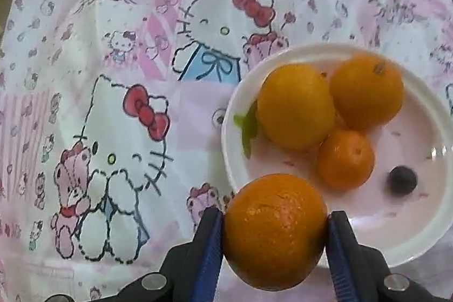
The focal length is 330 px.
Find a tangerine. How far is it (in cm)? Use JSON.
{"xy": [276, 219], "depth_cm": 10.4}
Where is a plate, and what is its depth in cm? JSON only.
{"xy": [420, 138], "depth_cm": 27.7}
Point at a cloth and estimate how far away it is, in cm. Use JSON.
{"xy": [116, 77], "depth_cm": 23.5}
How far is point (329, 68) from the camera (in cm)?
29.3
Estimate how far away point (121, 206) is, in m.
0.198
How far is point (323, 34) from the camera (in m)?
0.315
